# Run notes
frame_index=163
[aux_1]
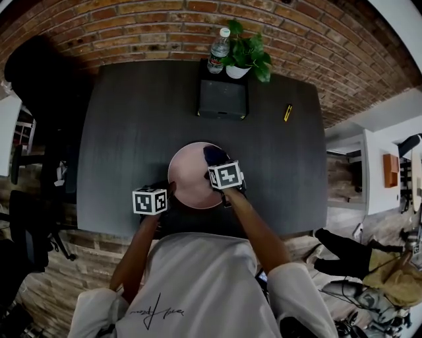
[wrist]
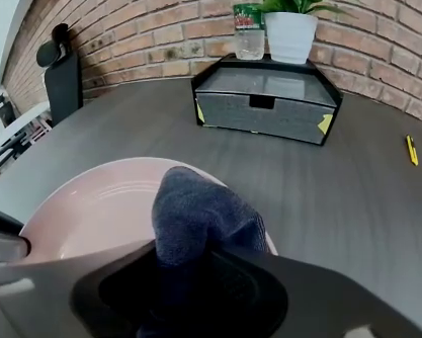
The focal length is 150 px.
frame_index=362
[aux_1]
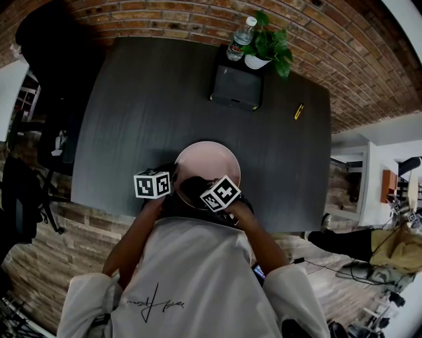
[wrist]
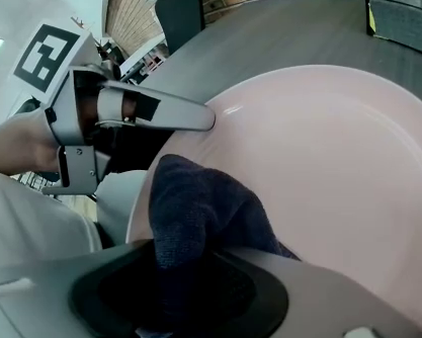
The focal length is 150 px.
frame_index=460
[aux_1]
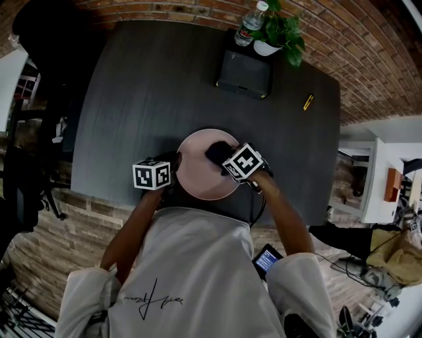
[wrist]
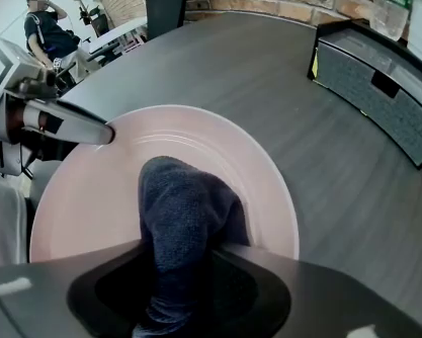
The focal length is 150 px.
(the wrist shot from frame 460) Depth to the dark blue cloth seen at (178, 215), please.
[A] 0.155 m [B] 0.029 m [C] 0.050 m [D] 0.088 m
D

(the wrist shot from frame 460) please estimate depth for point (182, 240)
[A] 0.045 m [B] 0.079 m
B

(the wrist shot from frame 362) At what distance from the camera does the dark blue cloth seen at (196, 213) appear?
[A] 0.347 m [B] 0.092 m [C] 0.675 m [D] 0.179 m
B

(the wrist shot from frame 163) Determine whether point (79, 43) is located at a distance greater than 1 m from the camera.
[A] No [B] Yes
A

